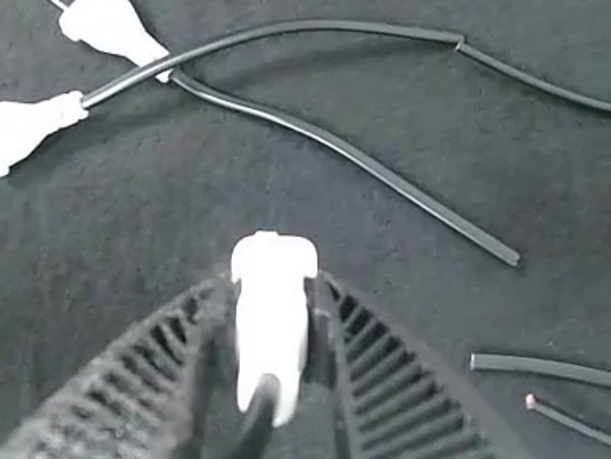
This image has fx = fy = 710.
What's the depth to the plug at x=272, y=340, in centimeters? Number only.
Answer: 12.1
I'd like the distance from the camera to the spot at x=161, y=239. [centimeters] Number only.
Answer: 23.4
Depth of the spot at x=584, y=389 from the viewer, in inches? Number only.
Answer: 8.4
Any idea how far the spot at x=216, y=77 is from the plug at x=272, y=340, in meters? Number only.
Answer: 0.142
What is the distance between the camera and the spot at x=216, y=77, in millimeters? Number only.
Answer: 242
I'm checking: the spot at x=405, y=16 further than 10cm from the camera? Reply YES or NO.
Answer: YES
